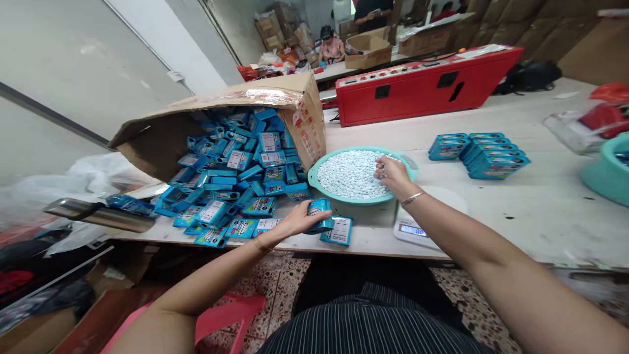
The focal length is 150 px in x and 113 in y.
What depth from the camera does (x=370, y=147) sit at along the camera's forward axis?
58.6 centimetres

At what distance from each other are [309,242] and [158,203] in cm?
72.2

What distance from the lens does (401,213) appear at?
0.447 m

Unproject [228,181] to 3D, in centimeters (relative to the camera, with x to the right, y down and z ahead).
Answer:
(-29.1, 1.9, 55.5)

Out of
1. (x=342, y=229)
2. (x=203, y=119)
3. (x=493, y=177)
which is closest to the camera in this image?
(x=342, y=229)

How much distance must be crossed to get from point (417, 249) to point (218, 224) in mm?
605

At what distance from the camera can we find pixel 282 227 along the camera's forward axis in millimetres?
320

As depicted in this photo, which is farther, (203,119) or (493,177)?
(203,119)

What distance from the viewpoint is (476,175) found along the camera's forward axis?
0.494 metres

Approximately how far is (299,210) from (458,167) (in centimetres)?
61.3

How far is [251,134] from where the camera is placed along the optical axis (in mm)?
641

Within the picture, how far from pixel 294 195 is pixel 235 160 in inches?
11.86

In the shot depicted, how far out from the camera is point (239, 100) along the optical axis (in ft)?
1.068

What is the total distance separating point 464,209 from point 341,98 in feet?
2.503

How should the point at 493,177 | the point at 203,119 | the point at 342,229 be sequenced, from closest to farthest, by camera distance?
the point at 342,229 < the point at 493,177 < the point at 203,119

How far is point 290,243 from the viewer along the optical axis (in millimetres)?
480

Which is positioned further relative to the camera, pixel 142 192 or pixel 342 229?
pixel 142 192

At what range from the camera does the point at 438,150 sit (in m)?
0.552

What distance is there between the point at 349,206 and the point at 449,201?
28.6 cm

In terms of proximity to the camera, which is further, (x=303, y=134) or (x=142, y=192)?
(x=142, y=192)

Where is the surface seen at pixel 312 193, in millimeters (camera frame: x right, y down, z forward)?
(10, 76, 575)

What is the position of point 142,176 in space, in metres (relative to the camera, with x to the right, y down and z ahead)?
(-0.889, -0.009, 0.819)

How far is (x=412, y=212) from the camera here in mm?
323
